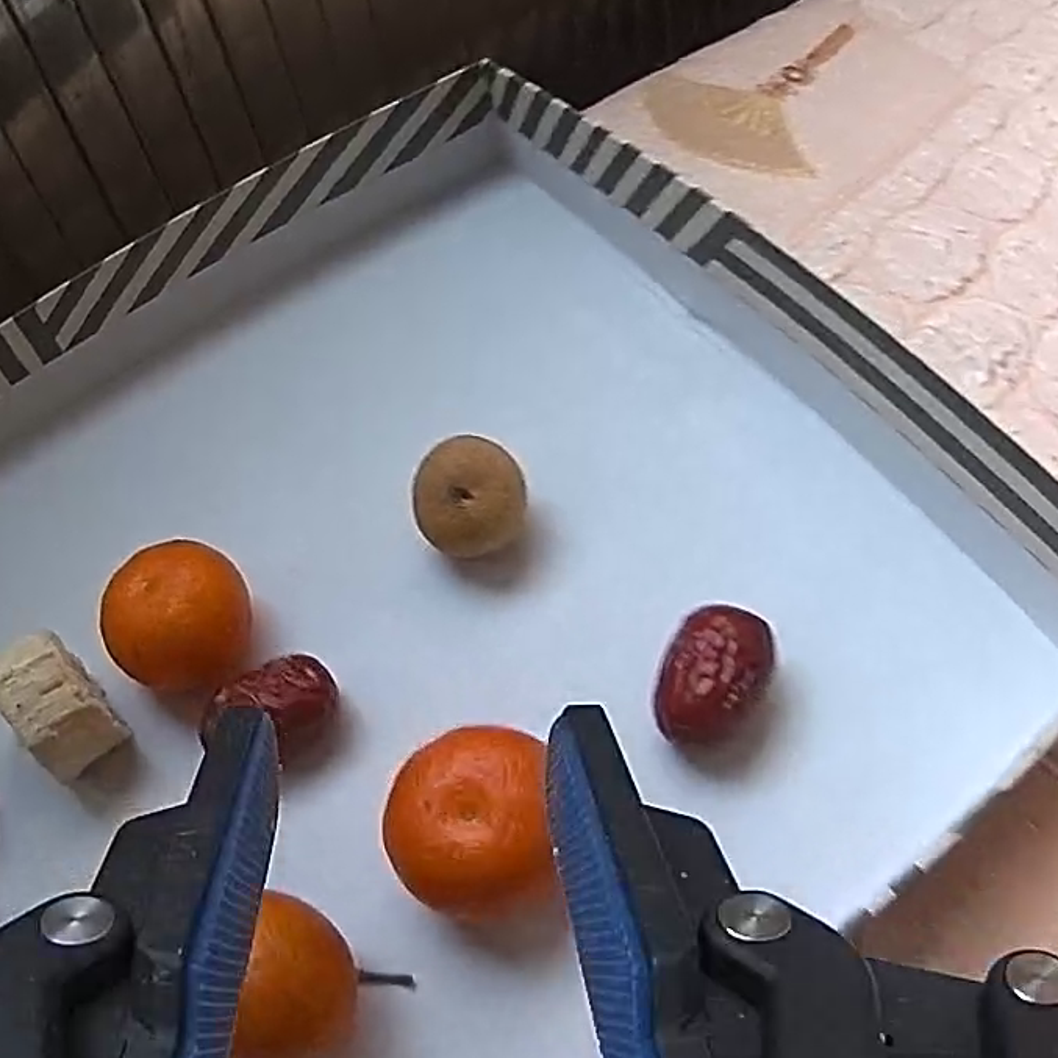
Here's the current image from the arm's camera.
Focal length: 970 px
<question>Suppose the image is a map with north at the bottom. Is the brown round fruit at (469,486) north of the red date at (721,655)?</question>
<answer>No</answer>
<question>Would pushing the red date to the left, as seen from the camera, move it toward the brown round fruit at (469,486)?</question>
<answer>Yes</answer>
<question>Sweeping across the picture rightward, which of the red date or the brown round fruit at (469,486) gets touched first?</question>
<answer>The brown round fruit</answer>
